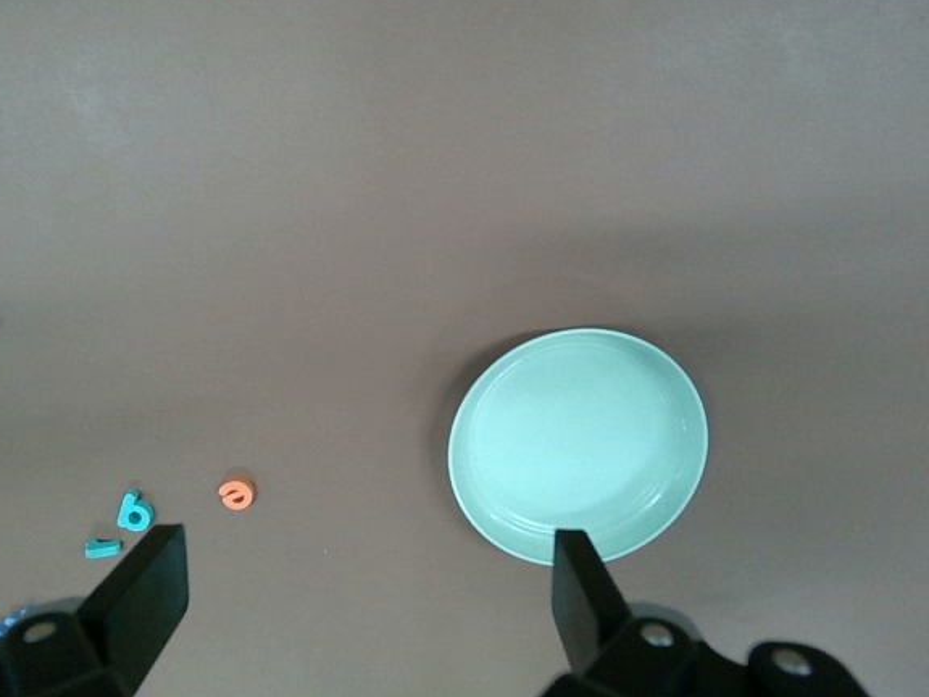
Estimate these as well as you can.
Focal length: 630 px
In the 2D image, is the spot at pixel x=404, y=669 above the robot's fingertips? No.
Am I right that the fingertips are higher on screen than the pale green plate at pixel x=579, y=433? No.
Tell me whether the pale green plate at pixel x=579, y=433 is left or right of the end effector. Relative to the end effector, the pale green plate at pixel x=579, y=433 falls on the right.
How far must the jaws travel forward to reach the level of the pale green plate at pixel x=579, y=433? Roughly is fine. The forward offset of the pale green plate at pixel x=579, y=433 from the gripper's fingertips along the tool axis is 32 centimetres.
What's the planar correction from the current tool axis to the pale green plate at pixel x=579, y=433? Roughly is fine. In the gripper frame, pointing the fingers straight at the pale green plate at pixel x=579, y=433 calls for a shift of 14 centimetres right and 7 centimetres down.
